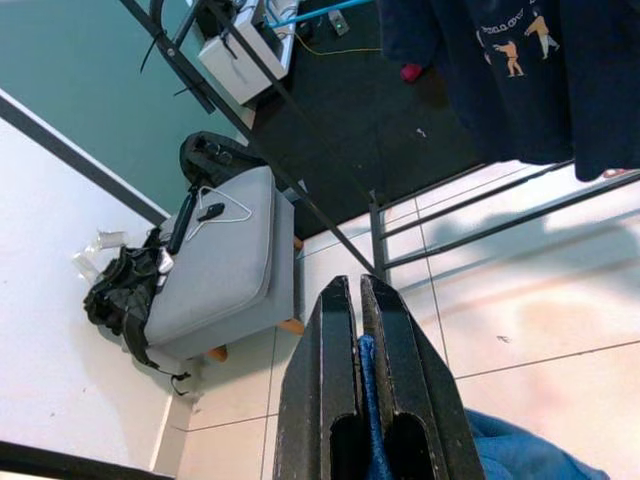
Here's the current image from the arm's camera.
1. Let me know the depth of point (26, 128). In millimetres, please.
1189 millimetres from the camera.
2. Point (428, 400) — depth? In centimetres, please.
Its depth is about 6.9 centimetres.
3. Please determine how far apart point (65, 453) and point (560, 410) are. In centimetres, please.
Around 113.0 centimetres, point to point.
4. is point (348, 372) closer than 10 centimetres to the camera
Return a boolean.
true
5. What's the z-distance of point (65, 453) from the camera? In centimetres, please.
Point (65, 453) sits about 99.8 centimetres away.
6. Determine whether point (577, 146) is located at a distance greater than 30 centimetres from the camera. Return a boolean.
true
